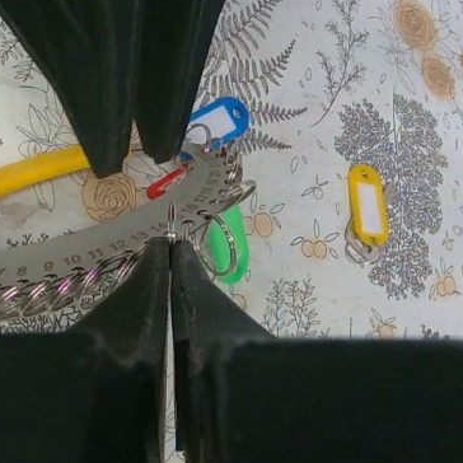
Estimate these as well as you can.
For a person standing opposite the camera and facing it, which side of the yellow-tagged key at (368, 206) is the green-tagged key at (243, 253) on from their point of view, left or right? right
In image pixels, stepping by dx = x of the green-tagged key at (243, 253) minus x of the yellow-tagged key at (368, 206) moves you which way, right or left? left
